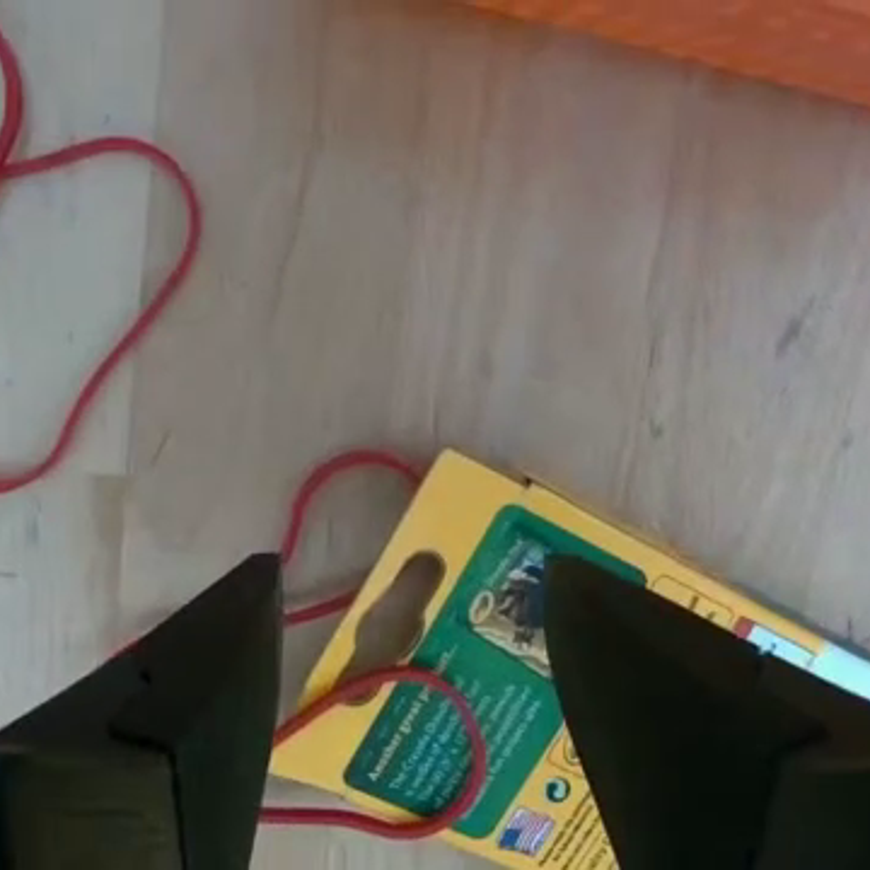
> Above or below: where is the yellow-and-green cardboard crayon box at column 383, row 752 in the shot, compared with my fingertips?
below
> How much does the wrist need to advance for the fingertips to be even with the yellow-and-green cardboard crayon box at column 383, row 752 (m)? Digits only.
0.026
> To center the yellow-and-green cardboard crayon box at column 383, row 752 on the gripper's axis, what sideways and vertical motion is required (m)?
0.001 left / 0.053 down
